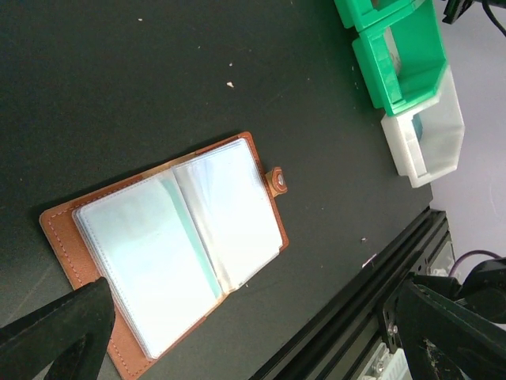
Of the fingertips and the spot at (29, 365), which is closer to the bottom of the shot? the spot at (29, 365)
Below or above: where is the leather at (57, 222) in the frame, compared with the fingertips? above
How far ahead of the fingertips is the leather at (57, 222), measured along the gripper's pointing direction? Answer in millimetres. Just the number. 58
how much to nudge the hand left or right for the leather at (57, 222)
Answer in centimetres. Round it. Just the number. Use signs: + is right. -10
